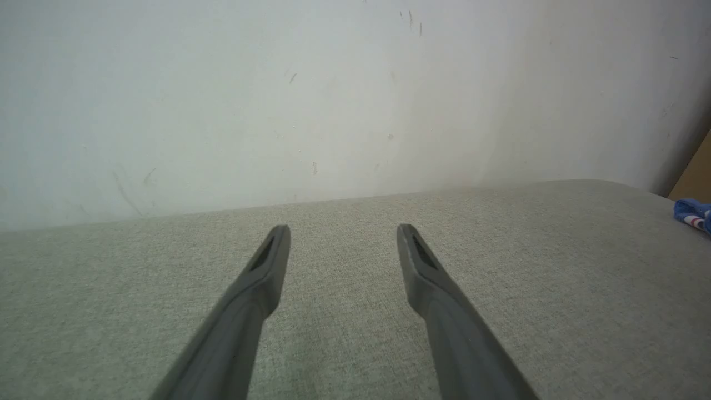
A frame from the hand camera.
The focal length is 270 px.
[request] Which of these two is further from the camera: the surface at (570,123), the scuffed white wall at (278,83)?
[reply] The surface at (570,123)
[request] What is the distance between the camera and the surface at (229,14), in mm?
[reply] Approximately 314 mm
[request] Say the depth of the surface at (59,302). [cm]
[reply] Approximately 15.2 cm
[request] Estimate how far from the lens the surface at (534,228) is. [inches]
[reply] Approximately 10.1 in
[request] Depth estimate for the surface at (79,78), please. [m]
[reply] Approximately 0.295 m
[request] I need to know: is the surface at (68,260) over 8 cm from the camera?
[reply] Yep
